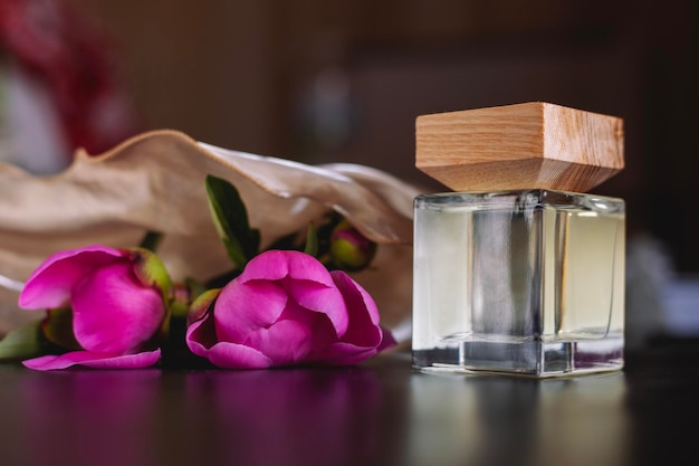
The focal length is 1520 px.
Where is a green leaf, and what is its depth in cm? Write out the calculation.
Location: (232, 220)
Edges: (212, 176), (247, 262)
Span in the image = √((247 - 212)² + (262 - 176)²) = 93 px
Actual span ≈ 3.4 cm
Depth = focal length × actual span / span in the image = 1520 × 3.4 / 93 = 55.6 cm
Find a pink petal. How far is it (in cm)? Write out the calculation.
Location: (94, 360)
Edges: (22, 362), (159, 359)
Span in the image = √((159 - 22)² + (362 - 359)²) = 137 px
Actual span ≈ 4.7 cm
Depth = focal length × actual span / span in the image = 1520 × 4.7 / 137 = 52.1 cm
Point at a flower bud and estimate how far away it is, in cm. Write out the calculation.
Location: (351, 248)
Edges: (335, 227), (364, 267)
Span in the image = √((364 - 335)² + (267 - 227)²) = 49 px
Actual span ≈ 1.8 cm
Depth = focal length × actual span / span in the image = 1520 × 1.8 / 49 = 55.8 cm
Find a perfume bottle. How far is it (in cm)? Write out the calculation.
Location: (519, 243)
Edges: (517, 372), (522, 104)
Span in the image = √((522 - 517)² + (372 - 104)²) = 268 px
Actual span ≈ 9.3 cm
Depth = focal length × actual span / span in the image = 1520 × 9.3 / 268 = 52.7 cm
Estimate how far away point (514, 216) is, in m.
0.524
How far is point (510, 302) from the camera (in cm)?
52.2
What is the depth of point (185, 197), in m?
0.576
